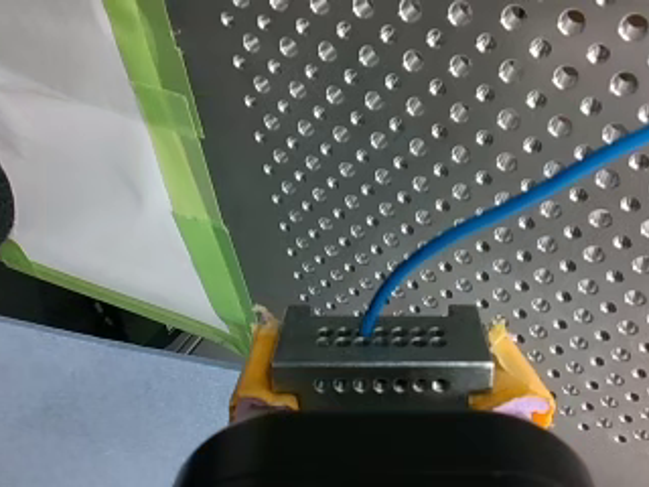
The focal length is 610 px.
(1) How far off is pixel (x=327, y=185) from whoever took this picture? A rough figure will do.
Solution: 32 cm
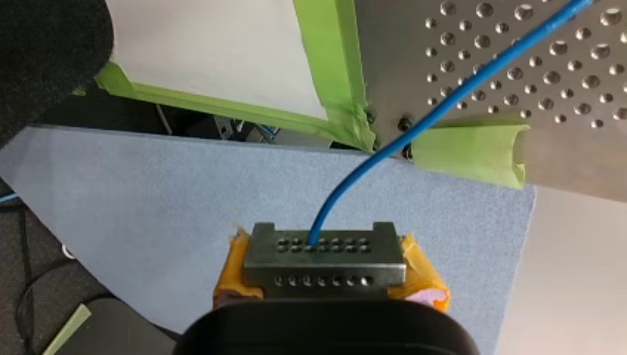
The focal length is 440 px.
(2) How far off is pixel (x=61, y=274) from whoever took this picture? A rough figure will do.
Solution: 74 cm
